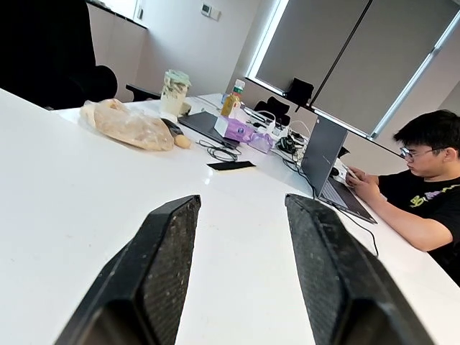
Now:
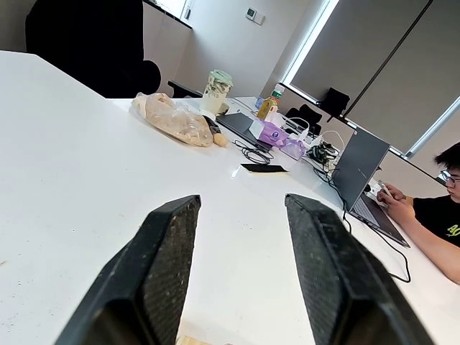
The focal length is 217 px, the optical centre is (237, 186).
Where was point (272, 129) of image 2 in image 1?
[236, 125]
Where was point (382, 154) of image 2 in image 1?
[341, 140]
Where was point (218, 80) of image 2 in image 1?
[174, 81]
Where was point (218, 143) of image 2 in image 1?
[180, 145]
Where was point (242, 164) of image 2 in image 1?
[208, 164]
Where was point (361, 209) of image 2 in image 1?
[330, 193]
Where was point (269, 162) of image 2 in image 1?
[237, 159]
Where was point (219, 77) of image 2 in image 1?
[175, 78]
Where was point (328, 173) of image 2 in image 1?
[297, 162]
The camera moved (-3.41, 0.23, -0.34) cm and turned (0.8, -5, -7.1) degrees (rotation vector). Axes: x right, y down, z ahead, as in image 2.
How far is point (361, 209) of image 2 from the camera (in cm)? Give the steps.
In image 1: (330, 193)
Lens distortion: small
With the camera's turn undone = (330, 193) rotated by (-0.8, 5, 7.1) degrees = (352, 210)
Disparity in x = 352 - 361 = -9 px, too small to triangulate
Estimated depth ≈ 78.8 cm
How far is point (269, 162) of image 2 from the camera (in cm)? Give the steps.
In image 1: (237, 159)
Lens distortion: small
With the camera's turn undone = (237, 159) rotated by (-0.8, 5, 7.1) degrees = (259, 163)
Disparity in x = 259 - 269 = -10 px
Pixels from centre = 259 - 237 = 22 px
Depth = (focal length × move right - pixels from centre × move ahead) / disparity = (217 × (-3.41) - 22 × (-0.34)) / (-10) = (-739.97 - (-7.48)) / (-10) = -732.49 / (-10) = 73.2 cm
